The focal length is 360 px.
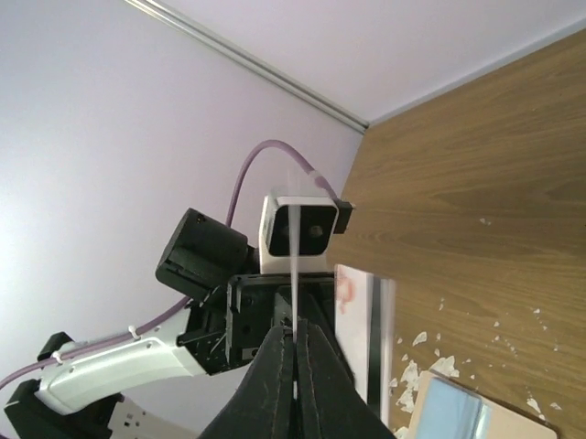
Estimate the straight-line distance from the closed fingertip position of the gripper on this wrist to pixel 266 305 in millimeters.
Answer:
145

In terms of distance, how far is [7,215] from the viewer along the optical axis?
2.319 ft

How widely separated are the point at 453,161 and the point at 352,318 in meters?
0.466

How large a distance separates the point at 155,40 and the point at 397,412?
34.06 inches

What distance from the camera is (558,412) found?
305 mm

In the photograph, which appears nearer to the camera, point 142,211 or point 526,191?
point 526,191

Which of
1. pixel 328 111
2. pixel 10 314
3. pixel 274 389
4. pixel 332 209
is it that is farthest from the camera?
pixel 328 111

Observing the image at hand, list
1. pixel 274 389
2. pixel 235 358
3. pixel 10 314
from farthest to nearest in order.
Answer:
pixel 10 314 > pixel 235 358 > pixel 274 389

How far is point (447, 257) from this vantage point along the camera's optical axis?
49.3 centimetres

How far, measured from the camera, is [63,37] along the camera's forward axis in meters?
0.744

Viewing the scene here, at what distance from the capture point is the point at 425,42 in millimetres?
598

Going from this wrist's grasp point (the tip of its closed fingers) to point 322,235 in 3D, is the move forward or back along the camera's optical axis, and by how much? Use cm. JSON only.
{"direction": "forward", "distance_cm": 14.1}

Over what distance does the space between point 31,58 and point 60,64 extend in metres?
0.052

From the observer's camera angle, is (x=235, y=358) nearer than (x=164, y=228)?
Yes

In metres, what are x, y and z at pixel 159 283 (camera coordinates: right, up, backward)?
(-0.301, -0.141, -0.798)

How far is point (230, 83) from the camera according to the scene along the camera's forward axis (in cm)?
85.8

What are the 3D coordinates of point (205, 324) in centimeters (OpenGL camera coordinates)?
(-8.6, -10.0, -34.6)

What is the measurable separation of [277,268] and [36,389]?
0.315m

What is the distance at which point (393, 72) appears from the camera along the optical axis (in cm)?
70.8

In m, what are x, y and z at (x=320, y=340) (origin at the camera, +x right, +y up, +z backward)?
(0.006, -0.027, -0.081)

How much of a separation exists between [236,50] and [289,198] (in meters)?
0.751

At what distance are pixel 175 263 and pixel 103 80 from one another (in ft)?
2.169

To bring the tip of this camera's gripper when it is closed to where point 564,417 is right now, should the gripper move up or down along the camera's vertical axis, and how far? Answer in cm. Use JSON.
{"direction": "down", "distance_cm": 13.4}

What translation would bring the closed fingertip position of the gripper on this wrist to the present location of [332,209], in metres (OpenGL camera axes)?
(0.024, 0.040, -0.130)

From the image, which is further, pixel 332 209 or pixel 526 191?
pixel 526 191

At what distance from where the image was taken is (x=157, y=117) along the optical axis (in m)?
0.805

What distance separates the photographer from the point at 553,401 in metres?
0.311
